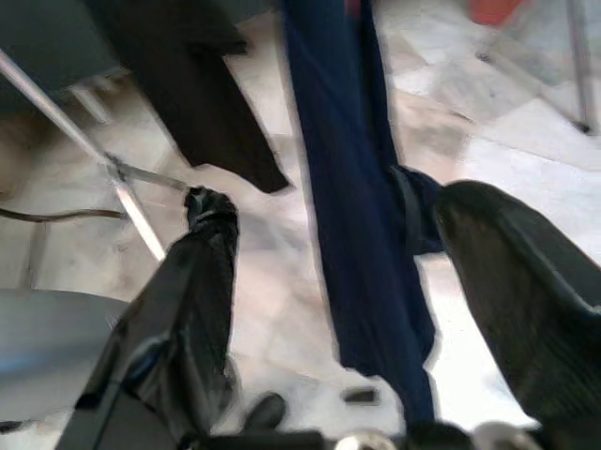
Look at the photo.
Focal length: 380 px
Query: What's the depth of the surface at (211, 408) in this frame?
A. 0.078 m
B. 0.038 m
Result: A.
Query: Order the surface at (555, 268) and the surface at (580, 88) by distance to the camera: which is closest?
A. the surface at (555, 268)
B. the surface at (580, 88)
Result: A.
Query: How far does the surface at (538, 234) lie from the point of view of this shot?
A. 0.109 m
B. 0.175 m
C. 0.068 m
Result: C.
Query: distance from the surface at (555, 268) to the surface at (206, 221)?
A. 0.287 m
B. 0.116 m
C. 0.182 m
D. 0.074 m
Result: D.
Query: Distance between the surface at (538, 234) and the surface at (266, 262) please
A. 0.885 m
B. 1.711 m
Result: A.
Query: Which is more close to camera, the surface at (268, 278) or the surface at (206, 221)?
A. the surface at (206, 221)
B. the surface at (268, 278)
Result: A.
Query: Report the depth value at the surface at (266, 262).
A. 1.467 m
B. 0.938 m
C. 2.292 m
D. 3.584 m
Result: B.
Query: Estimate the true distance between the surface at (211, 408) and the surface at (268, 278).
A. 1.407 m
B. 0.842 m
Result: B.
